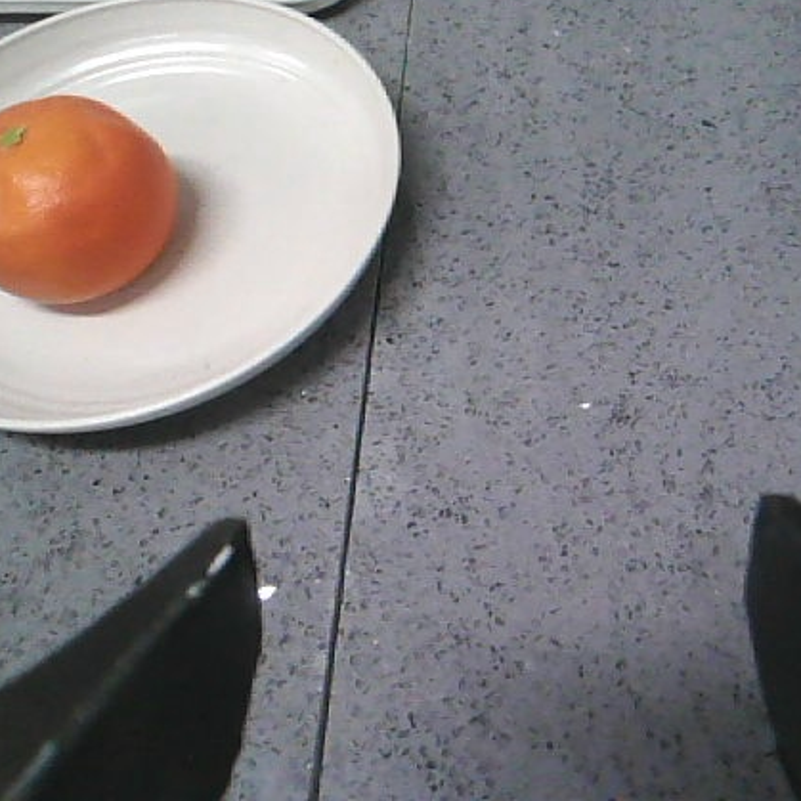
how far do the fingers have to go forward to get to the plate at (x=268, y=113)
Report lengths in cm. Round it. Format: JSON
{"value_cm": 29}

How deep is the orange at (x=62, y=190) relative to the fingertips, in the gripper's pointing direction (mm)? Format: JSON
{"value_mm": 197}

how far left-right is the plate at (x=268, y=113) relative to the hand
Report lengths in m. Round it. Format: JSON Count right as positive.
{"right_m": -0.09}

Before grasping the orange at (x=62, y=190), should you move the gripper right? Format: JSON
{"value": false}

